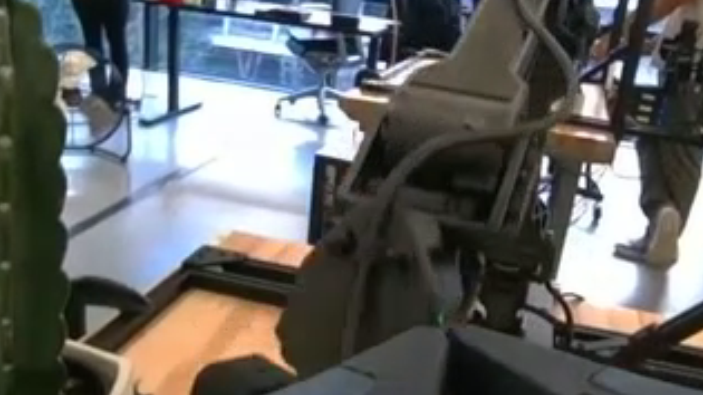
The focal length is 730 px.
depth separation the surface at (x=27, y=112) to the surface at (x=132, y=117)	4.24 metres.
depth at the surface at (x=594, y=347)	0.78 metres.
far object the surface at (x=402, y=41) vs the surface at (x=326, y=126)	The surface at (x=326, y=126).
